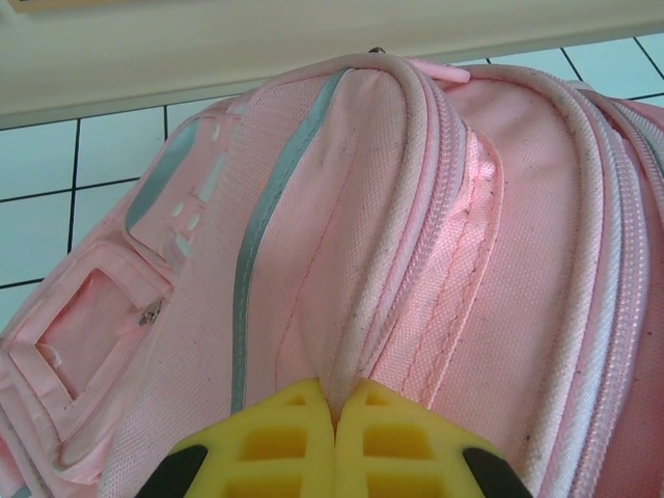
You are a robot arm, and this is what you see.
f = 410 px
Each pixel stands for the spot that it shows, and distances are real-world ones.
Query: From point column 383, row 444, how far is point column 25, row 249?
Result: 0.457 m.
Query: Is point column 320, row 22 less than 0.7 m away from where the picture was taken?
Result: Yep.
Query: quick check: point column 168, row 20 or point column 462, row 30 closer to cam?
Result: Point column 168, row 20.
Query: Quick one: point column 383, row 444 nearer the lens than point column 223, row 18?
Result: Yep.
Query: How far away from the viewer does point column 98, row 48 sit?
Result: 0.438 m.
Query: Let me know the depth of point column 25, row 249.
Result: 0.404 m.
